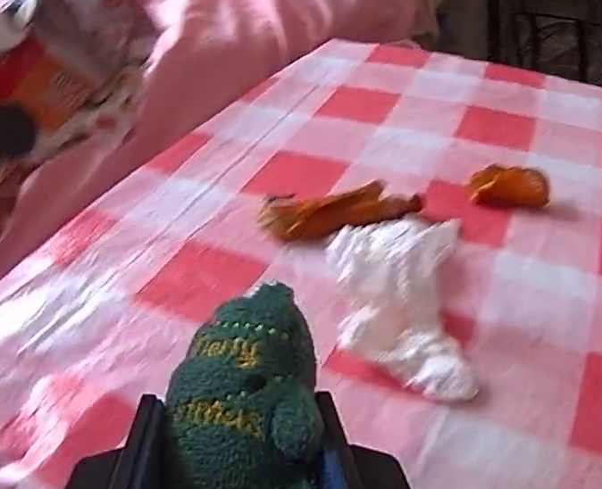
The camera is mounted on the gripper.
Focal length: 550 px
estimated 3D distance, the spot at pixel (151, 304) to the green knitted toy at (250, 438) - 0.190 m
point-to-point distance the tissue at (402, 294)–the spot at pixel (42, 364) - 0.176 m
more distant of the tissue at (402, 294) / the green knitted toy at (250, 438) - the tissue
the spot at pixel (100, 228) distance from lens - 0.333 m
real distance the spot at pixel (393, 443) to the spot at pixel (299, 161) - 0.219 m
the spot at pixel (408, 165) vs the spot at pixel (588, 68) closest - the spot at pixel (408, 165)
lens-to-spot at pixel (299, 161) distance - 0.371 m
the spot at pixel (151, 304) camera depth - 0.277 m
